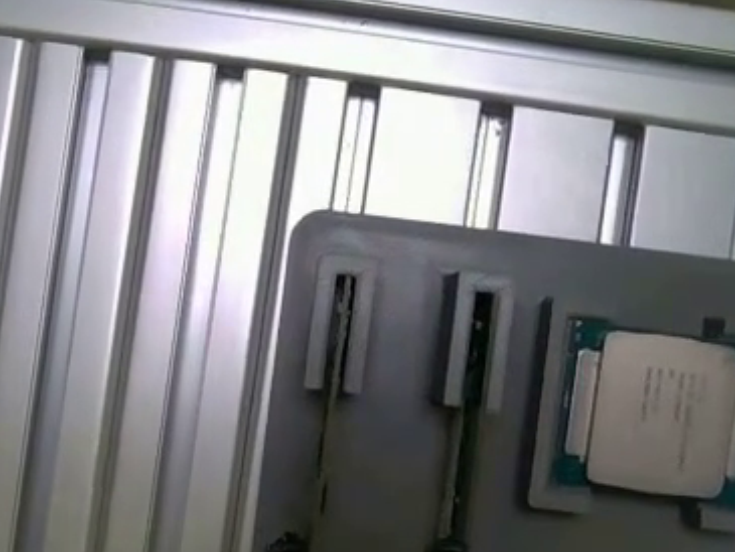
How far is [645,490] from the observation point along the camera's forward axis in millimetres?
214

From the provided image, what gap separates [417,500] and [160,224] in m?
0.110

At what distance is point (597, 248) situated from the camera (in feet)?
0.764

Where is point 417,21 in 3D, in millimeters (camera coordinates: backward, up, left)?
(-246, 76, -15)

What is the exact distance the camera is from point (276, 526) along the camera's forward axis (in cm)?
21.9

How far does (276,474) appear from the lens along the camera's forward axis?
221 millimetres

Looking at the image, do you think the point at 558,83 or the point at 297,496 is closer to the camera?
the point at 297,496

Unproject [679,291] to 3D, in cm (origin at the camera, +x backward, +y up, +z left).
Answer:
(-23.3, -0.5, -8.8)

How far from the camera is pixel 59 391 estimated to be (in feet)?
0.751

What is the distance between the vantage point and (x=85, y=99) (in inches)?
9.37

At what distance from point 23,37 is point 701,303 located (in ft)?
0.703

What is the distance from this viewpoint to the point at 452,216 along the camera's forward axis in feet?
0.784

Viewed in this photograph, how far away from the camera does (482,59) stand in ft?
0.798

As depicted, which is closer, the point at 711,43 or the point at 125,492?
the point at 125,492

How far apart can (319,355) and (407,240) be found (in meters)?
0.044

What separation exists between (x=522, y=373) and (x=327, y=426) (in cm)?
5.7
